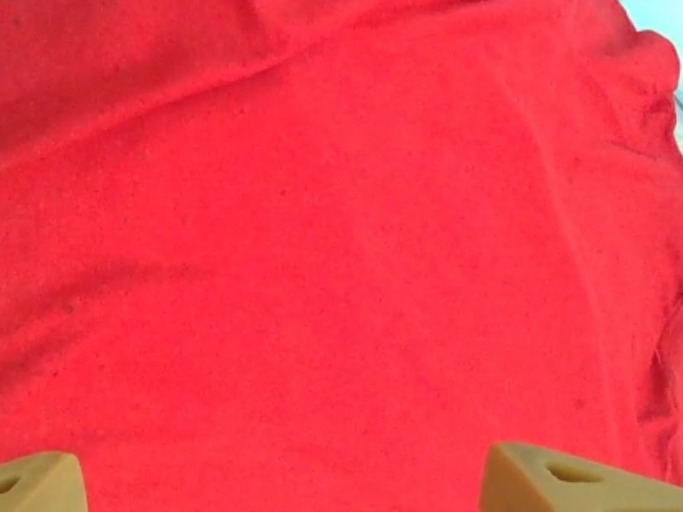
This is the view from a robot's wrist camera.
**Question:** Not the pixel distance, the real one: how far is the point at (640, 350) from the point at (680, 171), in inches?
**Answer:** 6.7 in

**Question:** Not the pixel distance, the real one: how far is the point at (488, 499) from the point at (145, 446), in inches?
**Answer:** 7.0 in

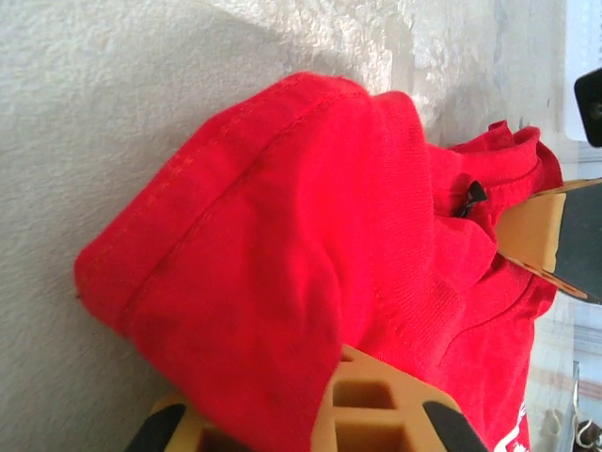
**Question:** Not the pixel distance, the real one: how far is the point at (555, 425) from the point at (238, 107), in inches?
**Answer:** 23.9 in

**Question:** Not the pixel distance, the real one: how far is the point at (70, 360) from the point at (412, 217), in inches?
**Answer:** 3.2 in

